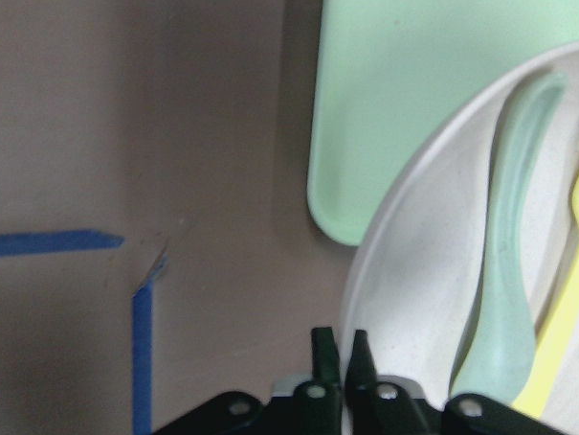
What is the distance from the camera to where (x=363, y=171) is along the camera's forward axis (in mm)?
261

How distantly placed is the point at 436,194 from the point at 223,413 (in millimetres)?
104

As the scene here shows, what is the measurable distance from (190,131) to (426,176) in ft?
0.39

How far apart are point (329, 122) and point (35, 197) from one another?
0.492 ft

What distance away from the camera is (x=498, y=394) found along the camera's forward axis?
7.38 inches

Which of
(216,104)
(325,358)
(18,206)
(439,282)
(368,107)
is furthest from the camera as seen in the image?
(368,107)

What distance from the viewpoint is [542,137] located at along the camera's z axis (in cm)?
16.3

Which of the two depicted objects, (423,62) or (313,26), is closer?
(313,26)

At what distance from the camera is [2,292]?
7.89 inches

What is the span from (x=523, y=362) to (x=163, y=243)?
0.17 meters

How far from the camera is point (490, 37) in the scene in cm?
28.0

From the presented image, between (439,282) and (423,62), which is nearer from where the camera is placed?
(439,282)

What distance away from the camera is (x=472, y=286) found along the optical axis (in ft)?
0.59

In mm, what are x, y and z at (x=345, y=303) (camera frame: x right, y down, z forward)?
(19, 29, 152)

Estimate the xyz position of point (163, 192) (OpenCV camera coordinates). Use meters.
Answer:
(-0.062, -0.013, 0.221)

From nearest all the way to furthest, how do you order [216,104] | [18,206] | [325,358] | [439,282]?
1. [325,358]
2. [439,282]
3. [18,206]
4. [216,104]

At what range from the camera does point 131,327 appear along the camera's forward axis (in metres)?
0.23

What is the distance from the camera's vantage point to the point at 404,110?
263 millimetres

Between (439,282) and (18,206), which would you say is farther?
(18,206)

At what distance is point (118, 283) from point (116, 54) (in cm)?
10.8

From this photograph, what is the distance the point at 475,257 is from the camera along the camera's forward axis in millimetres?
176

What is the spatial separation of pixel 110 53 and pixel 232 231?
10.3 centimetres

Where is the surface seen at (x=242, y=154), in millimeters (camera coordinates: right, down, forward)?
(-25, -33, 233)
